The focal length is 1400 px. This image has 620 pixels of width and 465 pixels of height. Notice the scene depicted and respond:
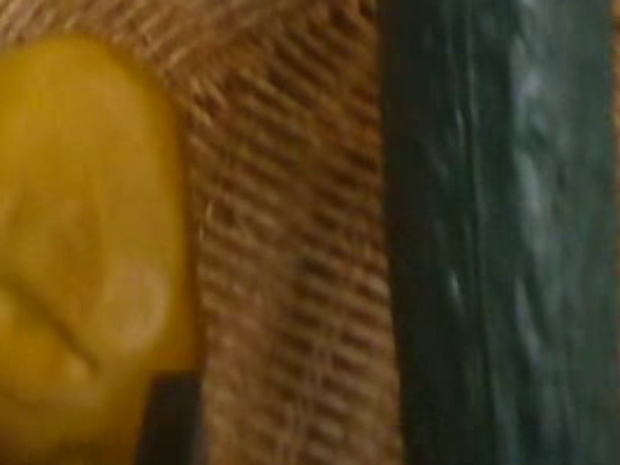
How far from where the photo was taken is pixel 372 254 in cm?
31.0

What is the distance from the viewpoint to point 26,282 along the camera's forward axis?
26.6cm

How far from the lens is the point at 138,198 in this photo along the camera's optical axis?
0.273 meters

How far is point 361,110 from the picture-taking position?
1.046 ft

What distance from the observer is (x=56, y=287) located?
265mm

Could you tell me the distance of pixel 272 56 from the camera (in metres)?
0.324

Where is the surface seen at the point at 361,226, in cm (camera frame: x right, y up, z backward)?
(1.1, 0.1, -31.2)

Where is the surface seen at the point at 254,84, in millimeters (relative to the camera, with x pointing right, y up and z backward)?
(-13, 34, -323)

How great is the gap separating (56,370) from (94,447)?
0.016 meters

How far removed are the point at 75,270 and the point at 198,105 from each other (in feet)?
0.224

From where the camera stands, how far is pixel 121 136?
27.6cm

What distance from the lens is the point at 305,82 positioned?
321 mm

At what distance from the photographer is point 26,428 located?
0.870ft

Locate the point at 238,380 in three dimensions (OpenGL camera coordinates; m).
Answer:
(-0.016, -0.032, -0.306)
